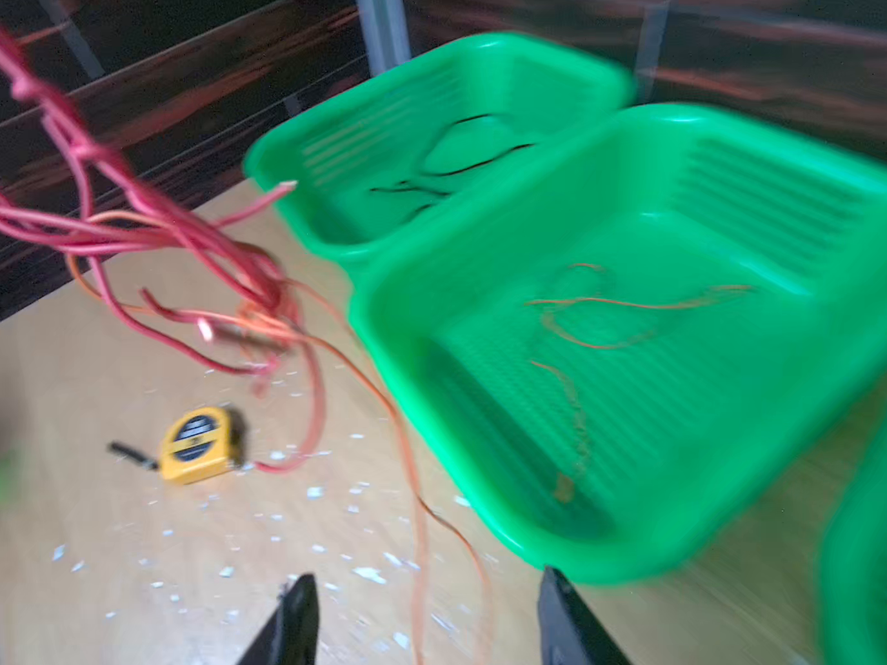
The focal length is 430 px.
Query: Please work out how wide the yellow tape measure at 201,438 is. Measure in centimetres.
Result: 6.5 centimetres
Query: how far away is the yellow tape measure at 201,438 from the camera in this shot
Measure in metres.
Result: 0.367 metres
